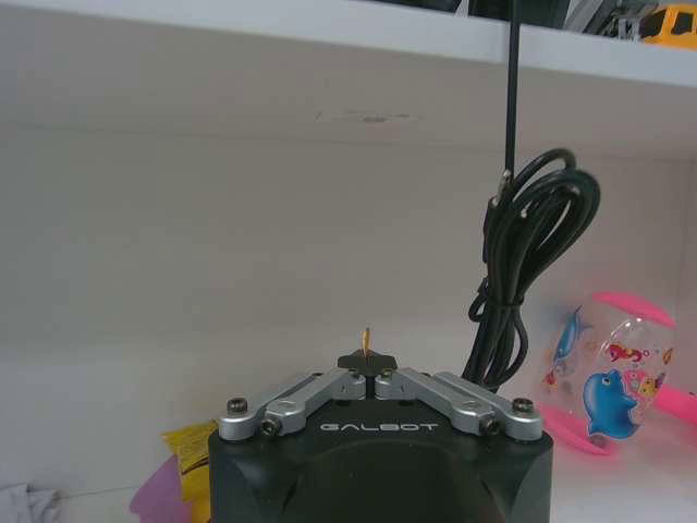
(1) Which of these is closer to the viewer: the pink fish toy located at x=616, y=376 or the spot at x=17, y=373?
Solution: Should be the spot at x=17, y=373.
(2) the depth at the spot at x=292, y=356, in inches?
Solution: Roughly 16.9 in.
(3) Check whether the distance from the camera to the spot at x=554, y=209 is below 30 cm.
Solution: Yes
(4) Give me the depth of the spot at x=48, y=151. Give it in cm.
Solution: The depth is 34.9 cm.
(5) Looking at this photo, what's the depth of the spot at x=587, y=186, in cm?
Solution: 15.1 cm, roughly.
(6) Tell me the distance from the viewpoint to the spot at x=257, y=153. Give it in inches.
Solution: That's 15.5 in.
